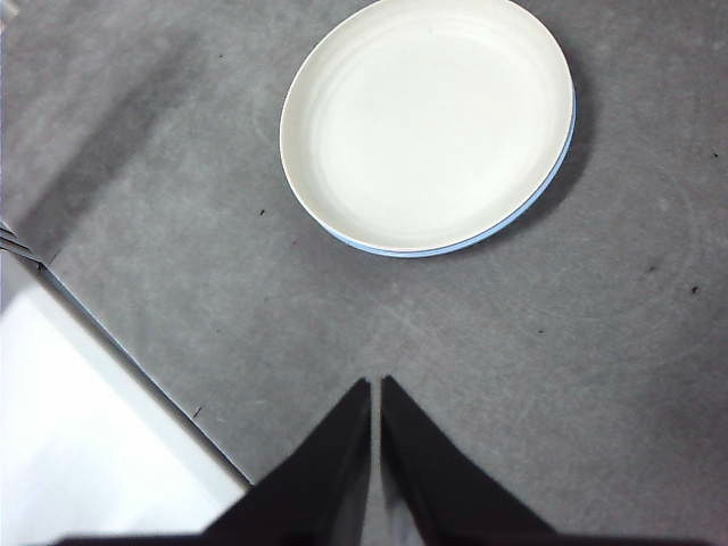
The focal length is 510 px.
Query: depth of the white plate at x=428, y=120
Result: 38.0 centimeters.
Query: Tell me which of the blue plate at x=524, y=205 and the spot at x=211, y=333 is more distant from the lens.
Result: The spot at x=211, y=333.
